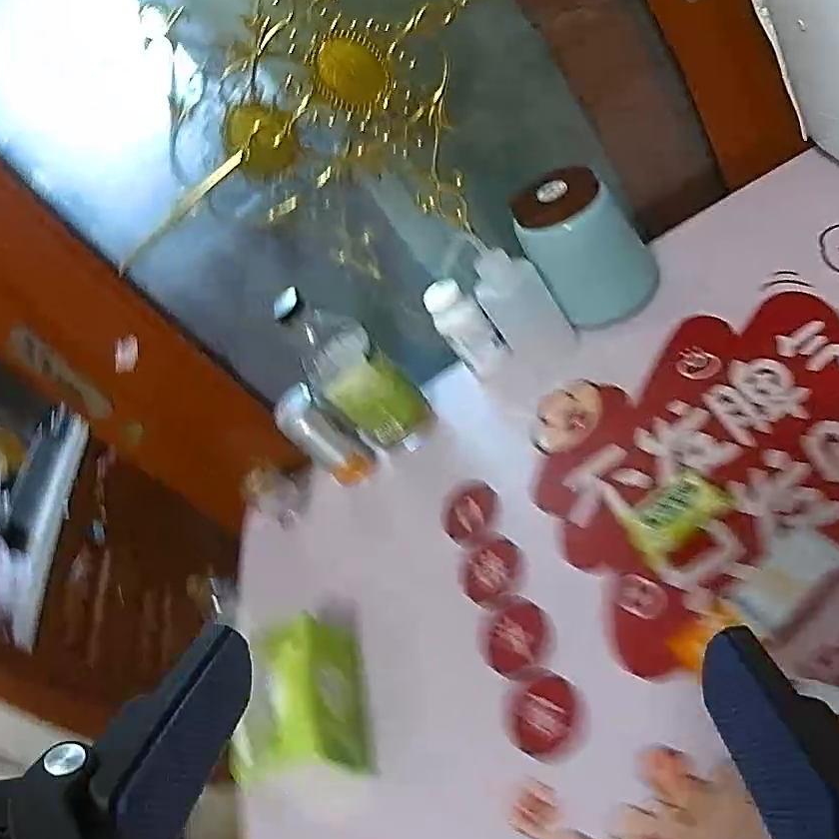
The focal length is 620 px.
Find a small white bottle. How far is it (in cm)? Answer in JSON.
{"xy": [464, 329], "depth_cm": 56.8}
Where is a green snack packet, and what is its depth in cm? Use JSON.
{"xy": [310, 698], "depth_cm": 41.7}
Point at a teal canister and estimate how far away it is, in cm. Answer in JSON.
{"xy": [575, 234], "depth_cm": 49.4}
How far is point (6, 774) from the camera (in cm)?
93.3
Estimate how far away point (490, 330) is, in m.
0.572
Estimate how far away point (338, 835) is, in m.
0.407
